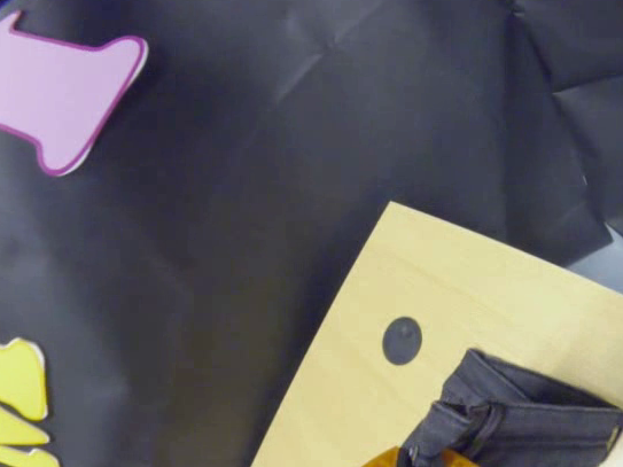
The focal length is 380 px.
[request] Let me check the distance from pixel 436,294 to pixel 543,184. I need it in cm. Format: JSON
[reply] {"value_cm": 41.7}
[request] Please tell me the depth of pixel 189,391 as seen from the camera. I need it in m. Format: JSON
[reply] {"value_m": 0.395}
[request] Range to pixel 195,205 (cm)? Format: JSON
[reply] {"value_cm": 34.2}
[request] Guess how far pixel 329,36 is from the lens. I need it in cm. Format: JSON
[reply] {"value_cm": 32.5}
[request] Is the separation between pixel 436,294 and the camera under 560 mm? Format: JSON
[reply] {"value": true}
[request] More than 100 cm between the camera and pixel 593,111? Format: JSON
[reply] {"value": false}
